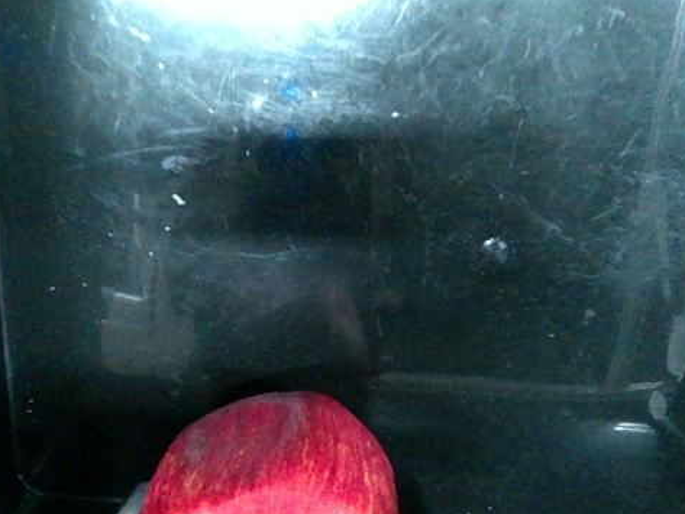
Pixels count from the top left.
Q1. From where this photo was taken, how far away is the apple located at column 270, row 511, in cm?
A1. Looks like 11.4 centimeters.

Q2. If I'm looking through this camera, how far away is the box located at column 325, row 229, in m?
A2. Around 0.166 meters.

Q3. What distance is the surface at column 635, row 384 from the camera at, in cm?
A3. Looks like 18.7 centimeters.

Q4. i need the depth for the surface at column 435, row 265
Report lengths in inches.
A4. It's roughly 6.7 inches from the lens.

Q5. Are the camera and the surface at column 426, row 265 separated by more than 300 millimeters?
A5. no

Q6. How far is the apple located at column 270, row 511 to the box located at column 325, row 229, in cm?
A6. roughly 8.1 centimeters

